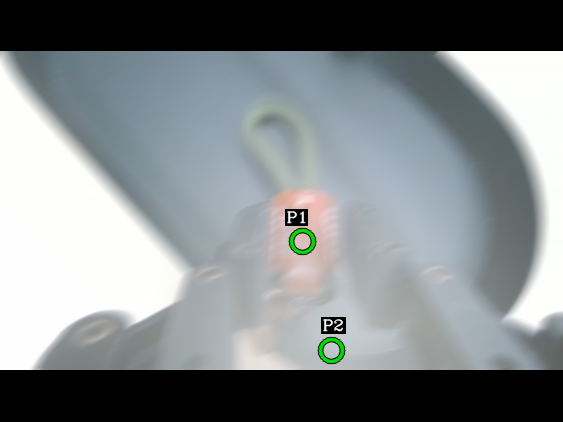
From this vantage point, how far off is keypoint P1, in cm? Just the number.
9.7

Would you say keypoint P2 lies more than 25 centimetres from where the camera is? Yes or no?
No

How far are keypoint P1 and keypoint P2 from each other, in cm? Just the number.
8.0

